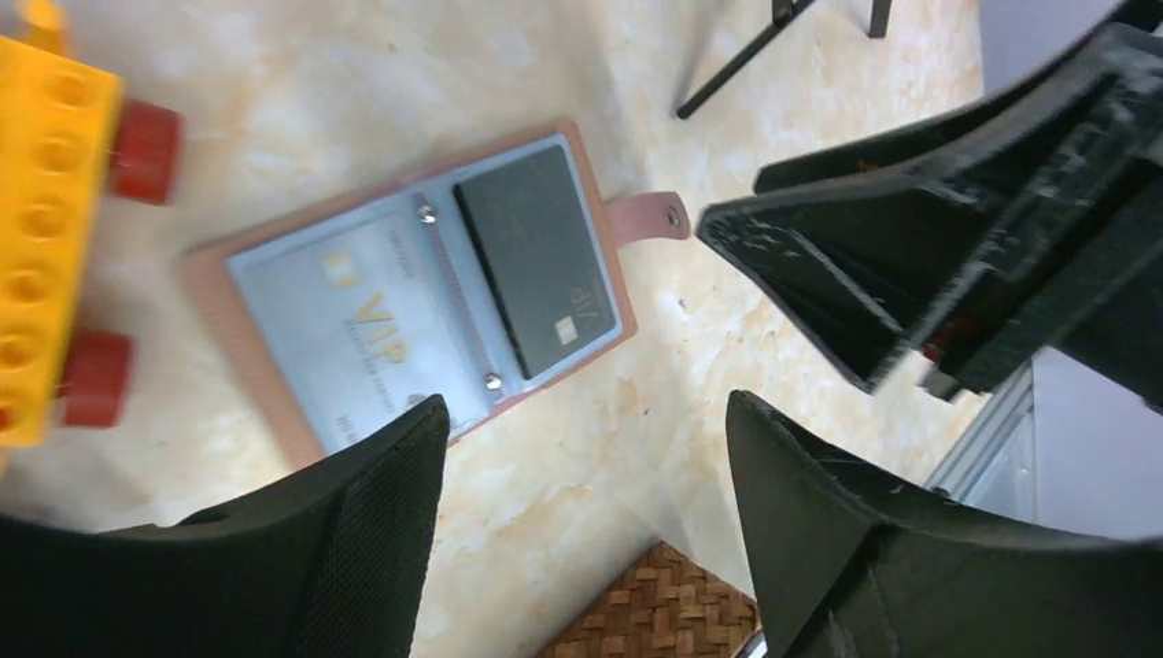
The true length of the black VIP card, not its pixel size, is 86 millimeters.
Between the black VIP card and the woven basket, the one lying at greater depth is the woven basket.
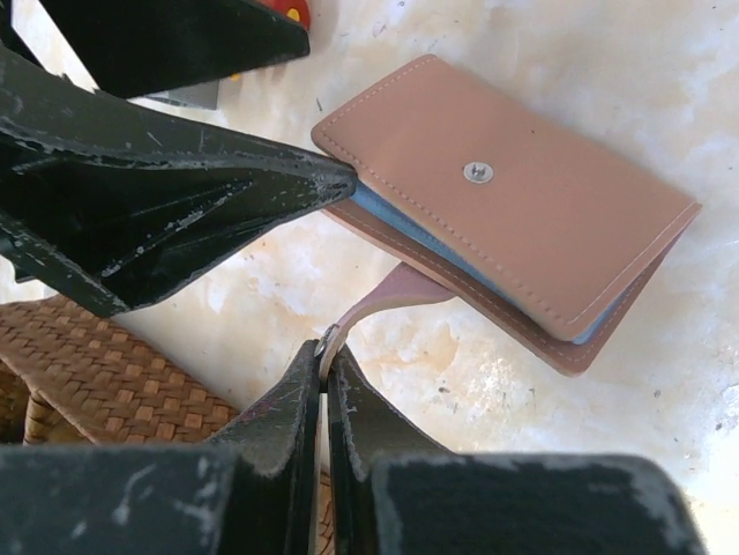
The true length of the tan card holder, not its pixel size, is 107 millimeters.
